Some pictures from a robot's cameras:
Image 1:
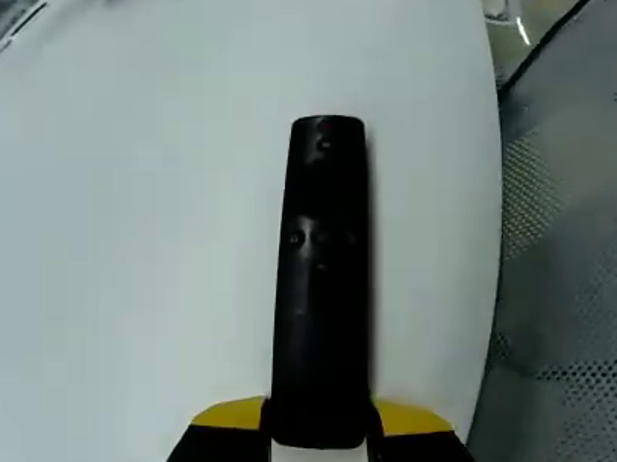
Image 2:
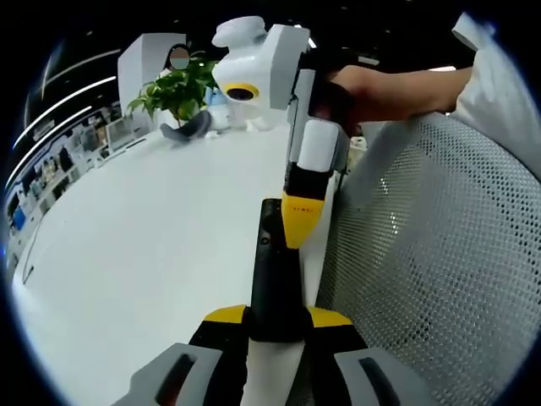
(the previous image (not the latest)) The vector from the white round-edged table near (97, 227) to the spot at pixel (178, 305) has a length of 7.7 centimetres.
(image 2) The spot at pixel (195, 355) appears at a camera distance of 4.9 centimetres.
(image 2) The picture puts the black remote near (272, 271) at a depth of 13.0 centimetres.
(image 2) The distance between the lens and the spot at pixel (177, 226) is 19.3 centimetres.
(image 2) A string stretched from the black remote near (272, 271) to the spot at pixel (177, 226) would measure 14.0 centimetres.
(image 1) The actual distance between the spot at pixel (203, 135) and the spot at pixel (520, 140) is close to 18.9 centimetres.
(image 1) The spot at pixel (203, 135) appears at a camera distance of 17.6 centimetres.
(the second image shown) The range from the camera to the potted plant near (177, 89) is 38.8 centimetres.
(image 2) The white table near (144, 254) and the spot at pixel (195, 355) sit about 16.4 centimetres from each other.
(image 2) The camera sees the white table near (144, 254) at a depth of 15.8 centimetres.
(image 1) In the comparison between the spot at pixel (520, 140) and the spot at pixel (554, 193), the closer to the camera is the spot at pixel (554, 193).
